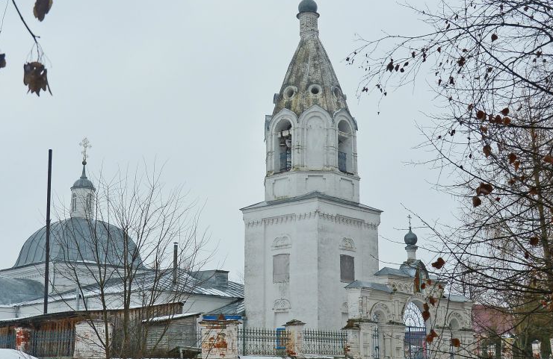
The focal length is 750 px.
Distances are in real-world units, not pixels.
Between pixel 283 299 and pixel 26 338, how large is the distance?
11.6m

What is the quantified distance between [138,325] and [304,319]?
1810cm

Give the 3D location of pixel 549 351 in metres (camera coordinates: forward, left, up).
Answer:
(21.65, -7.71, -4.86)

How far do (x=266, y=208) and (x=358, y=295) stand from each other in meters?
7.08

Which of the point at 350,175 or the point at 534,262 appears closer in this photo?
the point at 534,262

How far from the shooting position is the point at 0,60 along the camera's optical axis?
11.7 feet

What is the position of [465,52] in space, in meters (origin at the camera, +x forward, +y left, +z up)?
(5.66, -1.39, 0.94)

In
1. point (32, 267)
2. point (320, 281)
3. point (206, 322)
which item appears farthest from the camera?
point (32, 267)

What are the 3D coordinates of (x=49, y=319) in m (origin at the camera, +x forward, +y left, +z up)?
(25.75, 7.87, -4.85)

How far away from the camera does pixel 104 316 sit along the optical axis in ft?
34.8

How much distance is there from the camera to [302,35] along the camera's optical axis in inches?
1315

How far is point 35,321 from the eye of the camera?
26.6m

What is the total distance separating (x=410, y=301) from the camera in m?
26.8

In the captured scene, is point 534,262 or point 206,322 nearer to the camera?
point 534,262

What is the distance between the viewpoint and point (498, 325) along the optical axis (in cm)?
1319

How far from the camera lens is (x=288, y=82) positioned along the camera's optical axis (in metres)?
32.2

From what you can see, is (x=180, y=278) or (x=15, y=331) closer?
(x=180, y=278)

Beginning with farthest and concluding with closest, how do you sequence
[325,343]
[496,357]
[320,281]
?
[320,281], [325,343], [496,357]

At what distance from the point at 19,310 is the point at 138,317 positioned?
31.6 metres

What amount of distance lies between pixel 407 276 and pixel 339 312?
123 inches

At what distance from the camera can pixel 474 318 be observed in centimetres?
906

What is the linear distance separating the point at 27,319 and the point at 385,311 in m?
13.3

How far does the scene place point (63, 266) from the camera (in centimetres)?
4182
